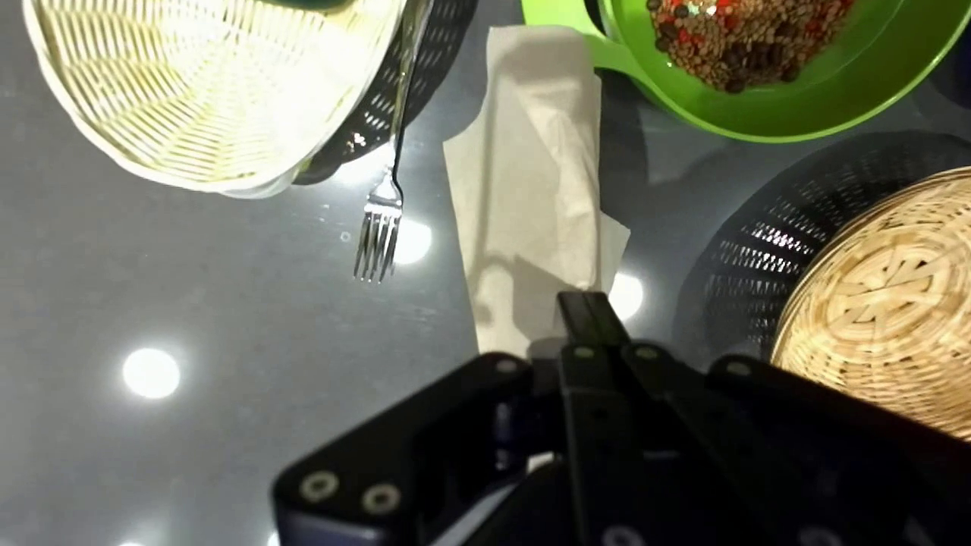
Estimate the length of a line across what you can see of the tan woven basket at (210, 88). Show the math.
True span ≈ 14.4 cm
Edge pixels: (56, 95), (361, 95)
Span in the image = 361 - 56 = 305 px
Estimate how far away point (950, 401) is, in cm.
40.0
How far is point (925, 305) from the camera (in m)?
0.399
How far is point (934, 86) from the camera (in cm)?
36.6
